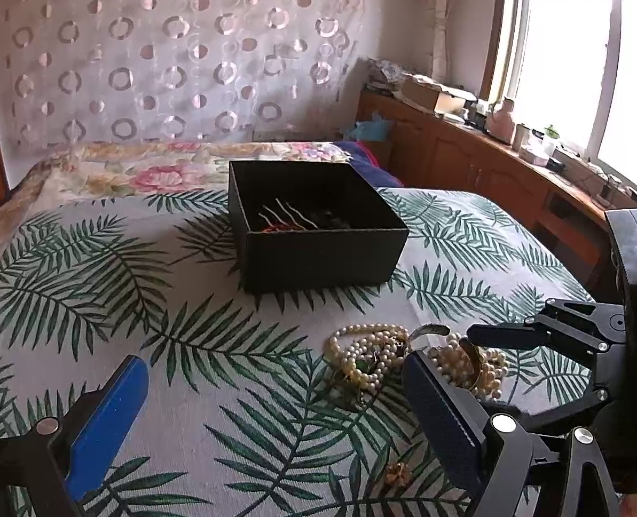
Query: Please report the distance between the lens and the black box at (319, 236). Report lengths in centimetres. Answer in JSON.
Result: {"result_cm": 22.6}
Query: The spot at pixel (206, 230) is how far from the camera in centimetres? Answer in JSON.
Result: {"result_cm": 29.9}
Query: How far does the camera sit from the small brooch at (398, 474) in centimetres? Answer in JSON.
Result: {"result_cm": 15.0}
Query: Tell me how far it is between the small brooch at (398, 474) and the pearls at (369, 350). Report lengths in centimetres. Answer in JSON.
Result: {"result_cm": 8.7}
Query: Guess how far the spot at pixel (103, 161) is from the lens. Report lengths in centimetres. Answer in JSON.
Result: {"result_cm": 100.8}
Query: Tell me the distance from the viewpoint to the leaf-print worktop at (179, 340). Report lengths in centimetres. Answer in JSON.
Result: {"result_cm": 19.6}
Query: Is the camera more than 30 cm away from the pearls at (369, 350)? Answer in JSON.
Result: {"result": false}
